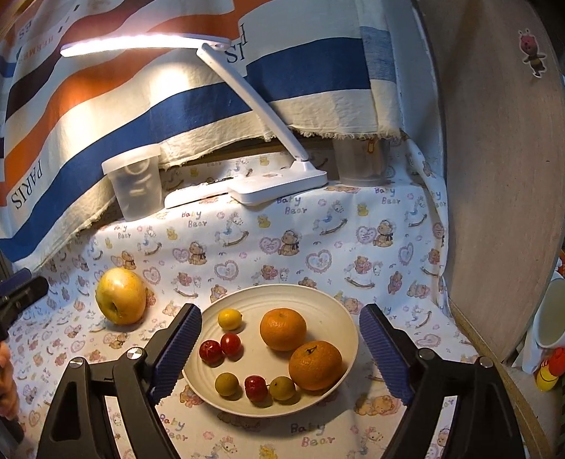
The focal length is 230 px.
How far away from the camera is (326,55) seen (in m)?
0.19

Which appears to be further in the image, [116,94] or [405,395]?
[116,94]

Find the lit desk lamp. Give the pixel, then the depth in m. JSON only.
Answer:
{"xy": [277, 185], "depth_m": 0.281}

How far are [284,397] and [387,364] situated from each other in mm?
136

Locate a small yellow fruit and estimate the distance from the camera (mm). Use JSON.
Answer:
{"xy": [229, 318], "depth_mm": 262}

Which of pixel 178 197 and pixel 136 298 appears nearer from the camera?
pixel 136 298

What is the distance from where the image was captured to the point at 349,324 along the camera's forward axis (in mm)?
229

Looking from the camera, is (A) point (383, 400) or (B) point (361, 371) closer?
(A) point (383, 400)

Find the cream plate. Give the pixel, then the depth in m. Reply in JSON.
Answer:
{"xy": [330, 301], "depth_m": 0.272}

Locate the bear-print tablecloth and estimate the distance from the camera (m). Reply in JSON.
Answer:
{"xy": [319, 234], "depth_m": 0.304}

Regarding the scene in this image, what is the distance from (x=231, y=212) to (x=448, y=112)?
1.084 ft

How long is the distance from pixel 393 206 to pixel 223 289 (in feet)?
0.89

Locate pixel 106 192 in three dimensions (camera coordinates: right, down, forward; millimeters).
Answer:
(-296, -68, 303)

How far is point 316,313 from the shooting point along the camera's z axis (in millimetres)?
274

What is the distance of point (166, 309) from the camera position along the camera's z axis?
0.32 m

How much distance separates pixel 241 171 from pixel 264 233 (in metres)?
0.14

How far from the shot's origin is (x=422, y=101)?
0.27 m

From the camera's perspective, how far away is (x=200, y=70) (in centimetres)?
27.9

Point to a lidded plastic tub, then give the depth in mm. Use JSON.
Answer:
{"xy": [135, 185], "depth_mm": 292}

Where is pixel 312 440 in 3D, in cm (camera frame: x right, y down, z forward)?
(2.5, 17.3, 12.9)

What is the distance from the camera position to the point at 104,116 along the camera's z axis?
27.6cm

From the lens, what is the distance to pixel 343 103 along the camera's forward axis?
216mm
